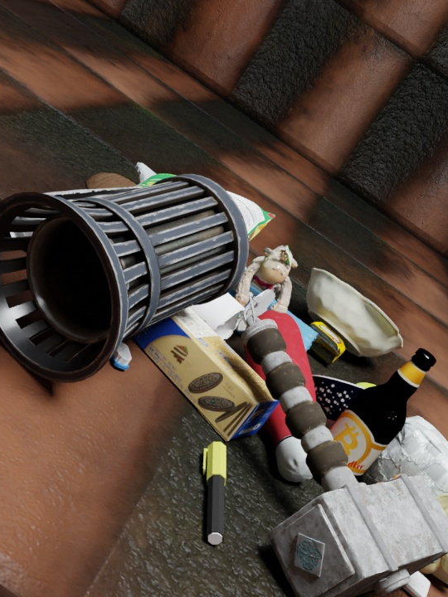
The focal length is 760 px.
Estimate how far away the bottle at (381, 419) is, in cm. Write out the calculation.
Opposite edges: (315, 391), (435, 360)
True span across the view ≈ 13.3 cm
Apparent span = √((435 - 315)² + (391 - 360)²) = 124 px
Depth = focal length × true span / apparent span = 760 × 13.3 / 124 = 81.5 cm
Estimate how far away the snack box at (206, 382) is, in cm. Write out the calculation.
Opposite edges: (161, 321), (259, 430)
True span across the view ≈ 16.1 cm
Apparent span = √((259 - 161)² + (430 - 321)²) = 147 px
Depth = focal length × true span / apparent span = 760 × 16.1 / 147 = 83.2 cm
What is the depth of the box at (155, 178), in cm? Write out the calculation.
Opposite edges: (136, 172), (239, 205)
True span across the view ≈ 18.0 cm
Apparent span = √((239 - 136)² + (205 - 172)²) = 108 px
Depth = focal length × true span / apparent span = 760 × 18.0 / 108 = 126.7 cm
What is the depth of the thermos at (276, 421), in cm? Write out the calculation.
Opposite edges: (265, 311), (311, 479)
True span across the view ≈ 19.9 cm
Apparent span = √((311 - 265)² + (479 - 311)²) = 174 px
Depth = focal length × true span / apparent span = 760 × 19.9 / 174 = 86.9 cm
